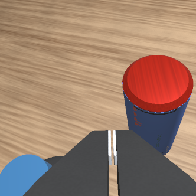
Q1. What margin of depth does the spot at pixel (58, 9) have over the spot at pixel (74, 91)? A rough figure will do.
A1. 118 millimetres

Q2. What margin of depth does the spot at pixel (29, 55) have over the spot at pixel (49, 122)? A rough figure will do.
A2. 82 millimetres

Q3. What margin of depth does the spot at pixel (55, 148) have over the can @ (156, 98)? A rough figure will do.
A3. 139 millimetres

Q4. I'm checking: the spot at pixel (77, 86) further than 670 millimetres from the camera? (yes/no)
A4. No

